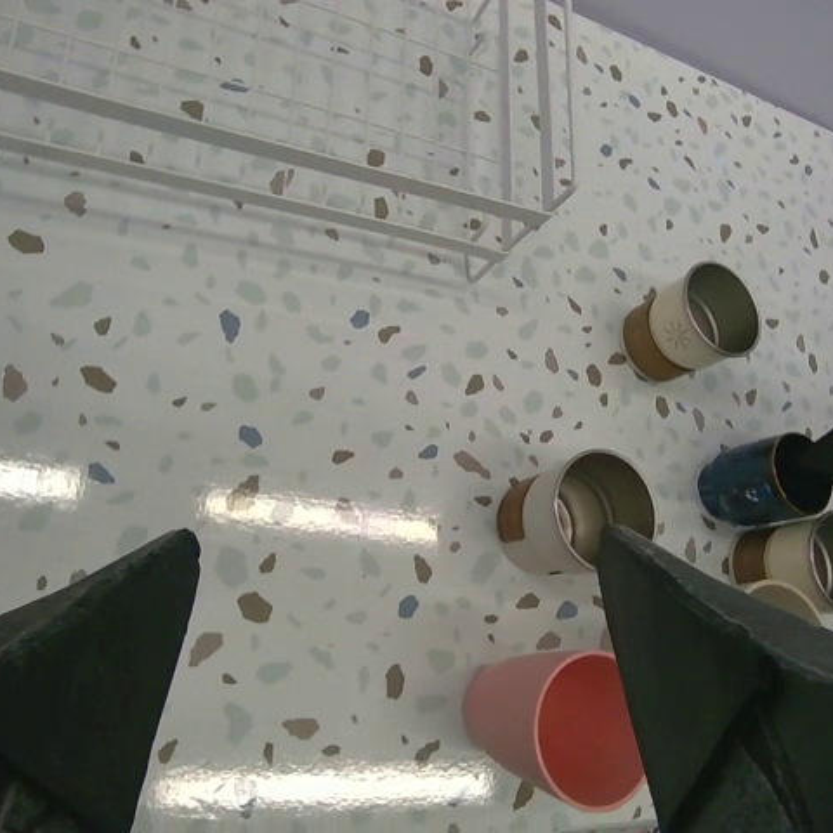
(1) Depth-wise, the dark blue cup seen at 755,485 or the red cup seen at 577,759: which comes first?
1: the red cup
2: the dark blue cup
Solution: 1
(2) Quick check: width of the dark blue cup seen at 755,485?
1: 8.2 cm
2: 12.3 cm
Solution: 1
